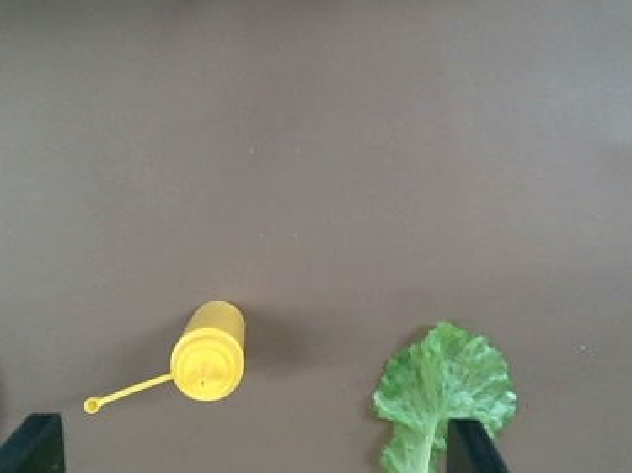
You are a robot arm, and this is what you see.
The yellow squeeze bottle is to the right of the end effector, true? Reply YES or NO.
NO
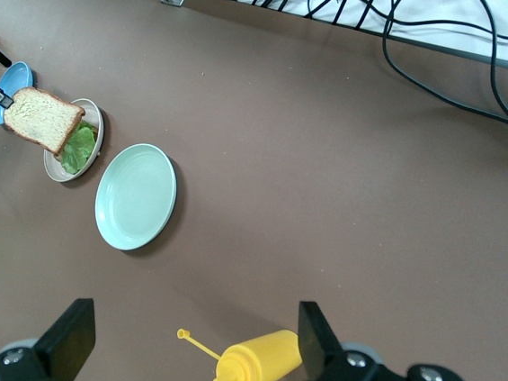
The yellow squeeze bottle is to the right of the end effector, true? Reply YES or NO.
YES
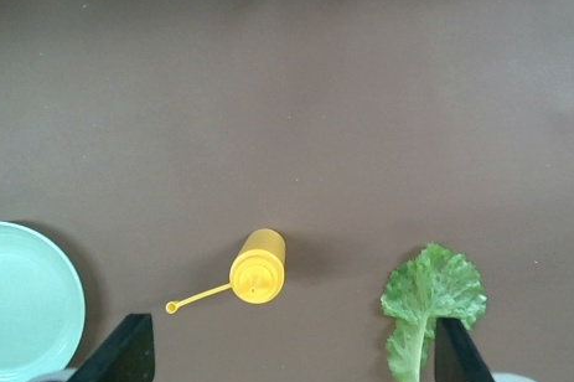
The lettuce leaf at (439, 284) is to the right of the end effector, true? Reply YES or NO.
YES
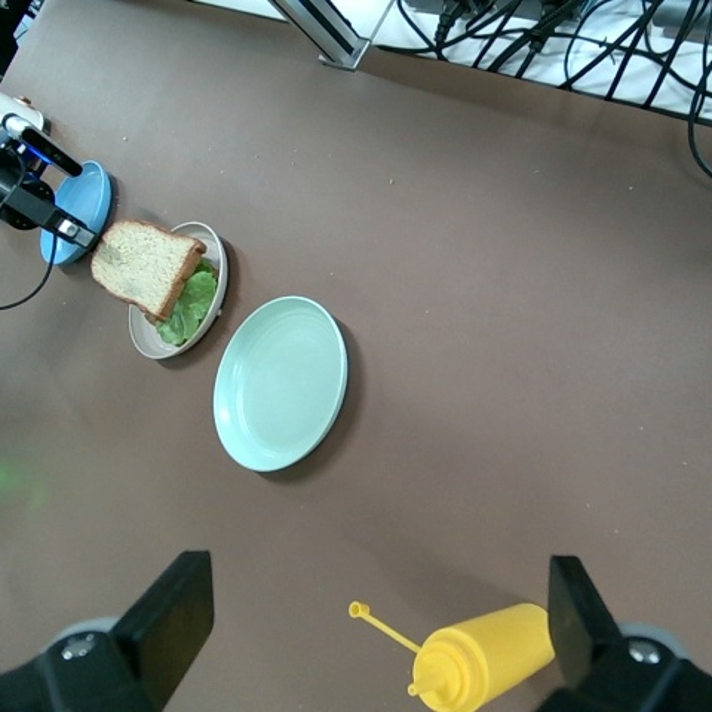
The yellow squeeze bottle is to the right of the end effector, true? Reply YES or NO.
YES
